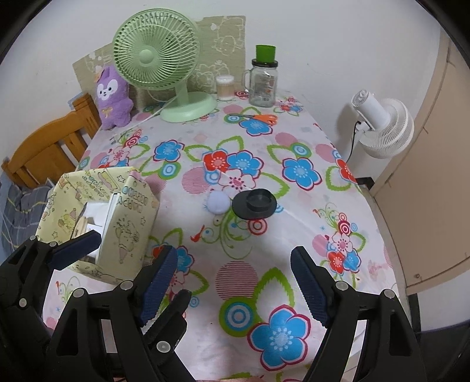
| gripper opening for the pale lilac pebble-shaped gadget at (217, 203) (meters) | 0.04 |
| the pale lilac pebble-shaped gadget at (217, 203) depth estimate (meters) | 0.29 |
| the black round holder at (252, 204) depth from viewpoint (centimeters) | 28 |
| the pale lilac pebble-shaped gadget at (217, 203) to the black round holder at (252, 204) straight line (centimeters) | 5 |
